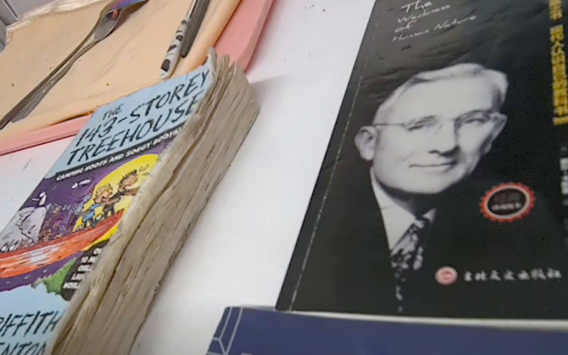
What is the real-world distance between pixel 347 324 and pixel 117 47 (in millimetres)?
383

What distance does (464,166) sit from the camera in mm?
193

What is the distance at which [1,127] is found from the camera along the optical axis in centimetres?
45.5

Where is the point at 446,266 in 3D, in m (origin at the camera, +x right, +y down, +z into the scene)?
(0.054, 0.029, 0.162)

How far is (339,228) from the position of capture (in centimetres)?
19.5

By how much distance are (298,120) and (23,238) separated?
6.02 inches

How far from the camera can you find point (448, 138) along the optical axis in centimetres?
20.7

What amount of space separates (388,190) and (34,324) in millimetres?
148

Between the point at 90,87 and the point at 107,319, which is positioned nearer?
the point at 107,319

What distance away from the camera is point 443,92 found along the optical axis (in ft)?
0.756

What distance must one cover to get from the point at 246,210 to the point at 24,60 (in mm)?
449

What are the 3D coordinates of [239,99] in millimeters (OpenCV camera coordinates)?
(-25, -37, 273)

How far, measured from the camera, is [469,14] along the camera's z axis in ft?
0.890

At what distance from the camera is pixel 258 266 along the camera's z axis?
0.203 metres

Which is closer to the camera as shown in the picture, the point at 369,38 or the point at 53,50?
the point at 369,38

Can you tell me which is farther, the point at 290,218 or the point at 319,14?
the point at 319,14

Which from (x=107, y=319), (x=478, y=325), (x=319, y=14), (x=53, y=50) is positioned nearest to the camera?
(x=478, y=325)

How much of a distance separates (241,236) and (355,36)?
14.9 centimetres

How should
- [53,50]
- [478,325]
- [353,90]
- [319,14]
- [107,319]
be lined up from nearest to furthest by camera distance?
1. [478,325]
2. [107,319]
3. [353,90]
4. [319,14]
5. [53,50]

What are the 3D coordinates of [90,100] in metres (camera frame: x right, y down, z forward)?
(-0.158, -0.055, 0.399)

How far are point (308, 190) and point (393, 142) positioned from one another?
0.041m

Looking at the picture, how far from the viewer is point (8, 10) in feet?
2.315

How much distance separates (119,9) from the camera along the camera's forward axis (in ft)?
1.725
